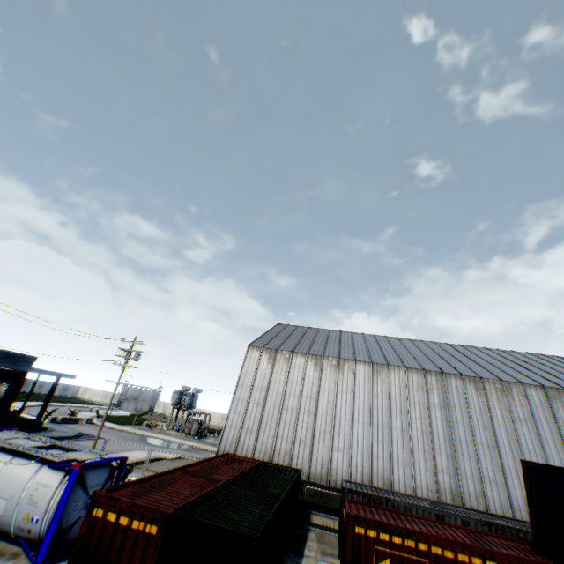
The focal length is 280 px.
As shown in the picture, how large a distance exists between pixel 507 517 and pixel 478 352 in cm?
1931

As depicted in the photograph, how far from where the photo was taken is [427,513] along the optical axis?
47.6 ft

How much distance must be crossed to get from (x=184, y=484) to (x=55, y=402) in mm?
69024

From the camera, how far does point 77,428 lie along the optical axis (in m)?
36.5

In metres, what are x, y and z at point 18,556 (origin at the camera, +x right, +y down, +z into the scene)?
(-9.30, 9.67, 9.94)

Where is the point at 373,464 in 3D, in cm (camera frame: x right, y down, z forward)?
(660, 1323, 2041)

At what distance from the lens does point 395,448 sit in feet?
68.6

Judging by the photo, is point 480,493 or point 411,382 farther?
point 411,382

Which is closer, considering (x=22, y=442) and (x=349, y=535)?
(x=349, y=535)

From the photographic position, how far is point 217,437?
5166cm

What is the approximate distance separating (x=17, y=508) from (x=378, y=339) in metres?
32.5

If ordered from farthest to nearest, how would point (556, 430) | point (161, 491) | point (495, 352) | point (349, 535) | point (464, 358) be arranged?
point (495, 352) → point (464, 358) → point (556, 430) → point (349, 535) → point (161, 491)

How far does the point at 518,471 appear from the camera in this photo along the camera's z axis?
63.2 ft

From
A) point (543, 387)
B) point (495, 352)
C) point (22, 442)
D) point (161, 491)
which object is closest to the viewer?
point (161, 491)

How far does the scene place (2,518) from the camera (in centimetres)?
1049

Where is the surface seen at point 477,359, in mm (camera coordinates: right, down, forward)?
(20106, 7943, 29047)

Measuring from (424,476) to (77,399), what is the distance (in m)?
85.6

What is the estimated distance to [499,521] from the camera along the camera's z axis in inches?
581

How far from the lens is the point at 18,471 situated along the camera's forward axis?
36.7 ft

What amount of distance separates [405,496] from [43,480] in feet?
59.1

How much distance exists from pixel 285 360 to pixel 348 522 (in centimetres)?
1551

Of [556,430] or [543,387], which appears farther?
[543,387]

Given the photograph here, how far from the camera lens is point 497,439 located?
2052 cm
